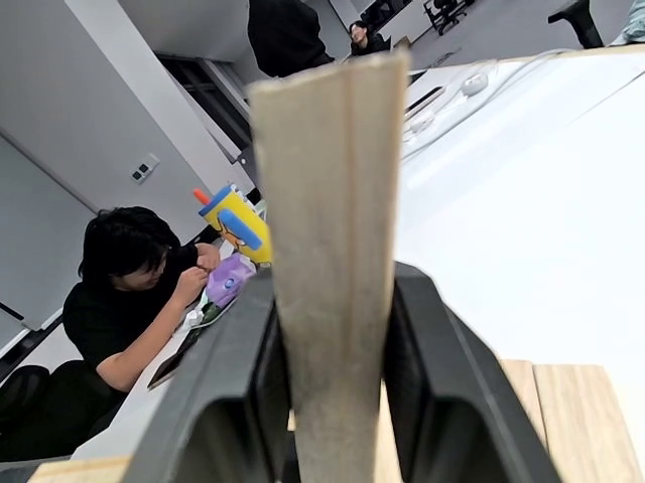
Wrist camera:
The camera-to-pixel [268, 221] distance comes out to 0.060 m.
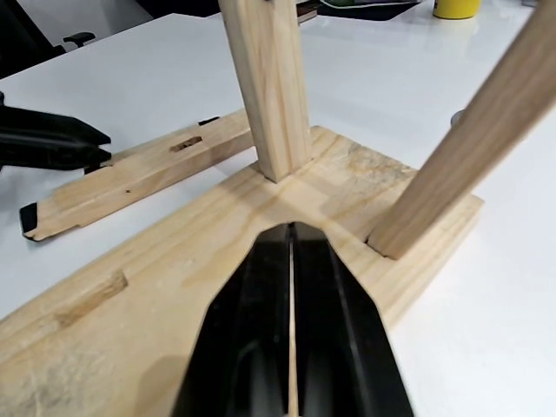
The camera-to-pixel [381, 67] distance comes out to 0.335 m.
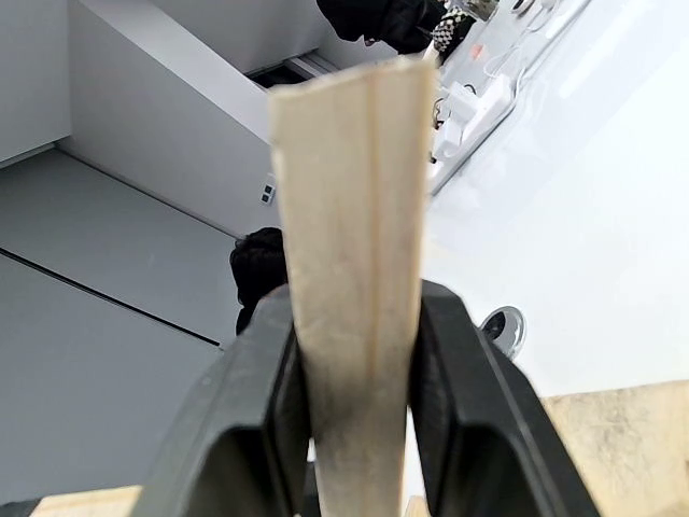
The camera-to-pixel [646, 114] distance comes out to 0.248 m.
